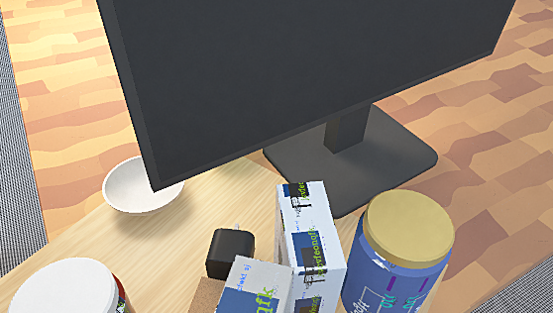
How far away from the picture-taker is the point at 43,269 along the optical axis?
0.298m

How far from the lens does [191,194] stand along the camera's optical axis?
524mm

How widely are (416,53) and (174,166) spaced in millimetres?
338

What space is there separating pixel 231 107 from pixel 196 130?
0.132ft

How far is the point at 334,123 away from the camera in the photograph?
0.541 metres

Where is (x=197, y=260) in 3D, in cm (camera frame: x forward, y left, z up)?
(45.4, 8.8, -11.7)

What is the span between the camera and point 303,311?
12.26 inches

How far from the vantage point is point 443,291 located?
430 millimetres

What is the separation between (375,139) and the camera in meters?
0.598

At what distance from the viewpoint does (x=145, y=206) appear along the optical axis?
1.650ft

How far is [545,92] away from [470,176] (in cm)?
31.1

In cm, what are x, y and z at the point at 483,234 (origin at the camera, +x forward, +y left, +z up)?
(48.7, -25.8, -9.7)

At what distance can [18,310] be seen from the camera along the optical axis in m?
0.276

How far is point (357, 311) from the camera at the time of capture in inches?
15.15

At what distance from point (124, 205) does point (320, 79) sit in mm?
283

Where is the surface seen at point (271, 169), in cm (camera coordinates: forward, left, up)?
(56.0, 0.7, -1.9)
